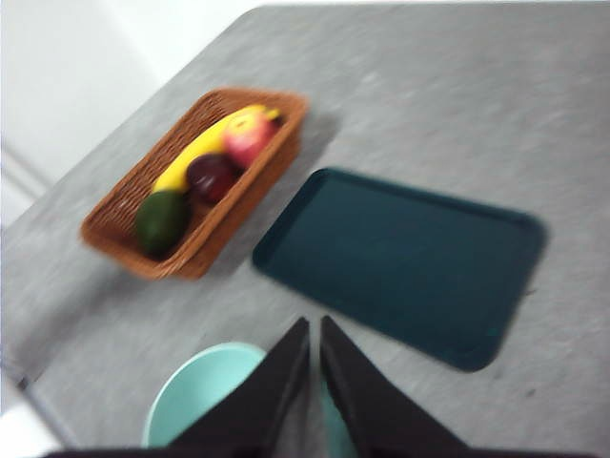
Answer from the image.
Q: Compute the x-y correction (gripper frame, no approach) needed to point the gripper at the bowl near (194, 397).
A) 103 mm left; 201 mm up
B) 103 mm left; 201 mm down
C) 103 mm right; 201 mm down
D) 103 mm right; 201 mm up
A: B) 103 mm left; 201 mm down
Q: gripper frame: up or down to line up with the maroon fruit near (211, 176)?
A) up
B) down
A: B) down
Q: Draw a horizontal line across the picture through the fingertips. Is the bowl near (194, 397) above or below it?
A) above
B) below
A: B) below
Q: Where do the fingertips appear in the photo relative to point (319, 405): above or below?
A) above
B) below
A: A) above
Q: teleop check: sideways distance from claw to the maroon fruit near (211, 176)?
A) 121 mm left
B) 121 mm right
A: A) 121 mm left
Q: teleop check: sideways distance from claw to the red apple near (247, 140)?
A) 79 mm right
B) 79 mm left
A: B) 79 mm left
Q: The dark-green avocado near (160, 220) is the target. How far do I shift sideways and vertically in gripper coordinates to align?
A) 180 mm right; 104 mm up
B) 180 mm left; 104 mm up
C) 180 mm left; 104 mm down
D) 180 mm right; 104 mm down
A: C) 180 mm left; 104 mm down
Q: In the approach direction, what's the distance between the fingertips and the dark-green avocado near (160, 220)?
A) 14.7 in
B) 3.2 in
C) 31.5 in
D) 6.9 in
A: A) 14.7 in
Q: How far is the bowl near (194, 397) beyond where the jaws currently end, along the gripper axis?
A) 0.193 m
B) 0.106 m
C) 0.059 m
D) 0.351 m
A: A) 0.193 m
